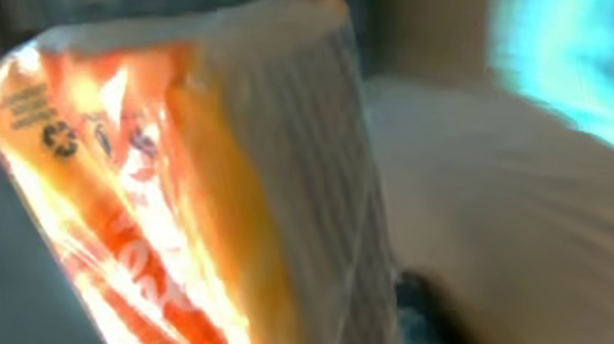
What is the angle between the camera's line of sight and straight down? About 80 degrees.
